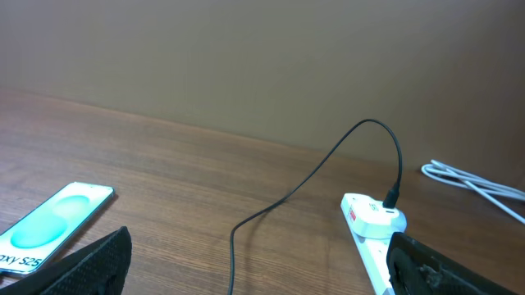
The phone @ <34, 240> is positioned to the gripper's left.
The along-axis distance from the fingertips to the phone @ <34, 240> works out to 14.2 cm.
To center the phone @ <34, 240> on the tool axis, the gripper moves 24.4 cm left and 13.8 cm down.
